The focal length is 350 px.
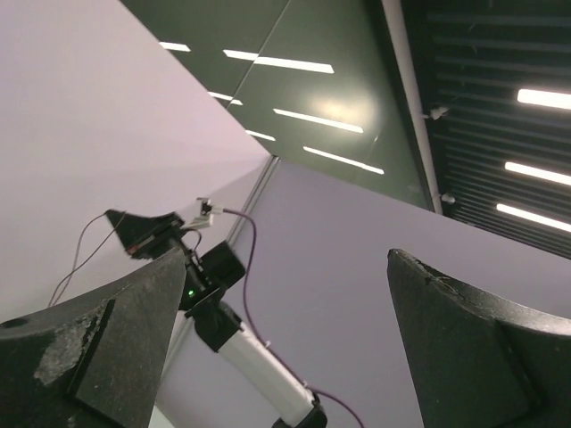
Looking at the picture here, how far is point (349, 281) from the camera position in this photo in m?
1.067

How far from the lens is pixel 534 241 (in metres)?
3.495

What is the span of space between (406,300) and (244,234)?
1197 mm

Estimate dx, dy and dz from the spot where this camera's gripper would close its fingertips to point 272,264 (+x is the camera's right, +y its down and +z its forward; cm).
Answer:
(-5.3, 14.6, 105.2)

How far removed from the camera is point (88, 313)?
8.3 centimetres

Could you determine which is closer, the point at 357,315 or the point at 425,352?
the point at 425,352

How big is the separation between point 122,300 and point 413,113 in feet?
11.698

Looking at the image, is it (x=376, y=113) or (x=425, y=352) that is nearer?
(x=425, y=352)

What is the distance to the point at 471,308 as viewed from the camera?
0.085 m

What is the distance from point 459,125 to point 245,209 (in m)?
2.653

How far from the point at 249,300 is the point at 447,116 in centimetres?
282.2

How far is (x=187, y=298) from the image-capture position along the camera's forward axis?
1.845 feet

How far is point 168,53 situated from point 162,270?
2.912 feet

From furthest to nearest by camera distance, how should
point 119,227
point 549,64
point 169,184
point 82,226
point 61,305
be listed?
1. point 549,64
2. point 169,184
3. point 82,226
4. point 119,227
5. point 61,305

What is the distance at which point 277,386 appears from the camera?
566mm

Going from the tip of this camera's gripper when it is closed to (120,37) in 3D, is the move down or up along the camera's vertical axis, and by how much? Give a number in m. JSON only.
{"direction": "up", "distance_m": 0.414}

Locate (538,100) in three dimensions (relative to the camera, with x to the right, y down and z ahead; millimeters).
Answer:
(1831, -853, 2528)

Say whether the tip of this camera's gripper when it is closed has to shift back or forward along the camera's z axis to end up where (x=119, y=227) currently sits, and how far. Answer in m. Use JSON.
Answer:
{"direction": "forward", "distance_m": 0.430}

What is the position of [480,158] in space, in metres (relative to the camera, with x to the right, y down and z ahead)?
(1.833, -0.558, 3.305)

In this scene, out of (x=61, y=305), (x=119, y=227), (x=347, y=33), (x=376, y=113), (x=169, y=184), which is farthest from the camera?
(x=376, y=113)

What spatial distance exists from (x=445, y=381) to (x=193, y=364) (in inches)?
49.26

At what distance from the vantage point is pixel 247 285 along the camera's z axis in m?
1.208

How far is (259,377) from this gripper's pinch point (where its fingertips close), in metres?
0.484

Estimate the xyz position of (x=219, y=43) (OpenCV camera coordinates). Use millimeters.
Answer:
(-392, -990, 1976)

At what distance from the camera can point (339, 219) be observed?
1.162 m

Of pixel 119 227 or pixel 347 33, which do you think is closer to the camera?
pixel 119 227

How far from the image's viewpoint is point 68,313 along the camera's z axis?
0.271ft
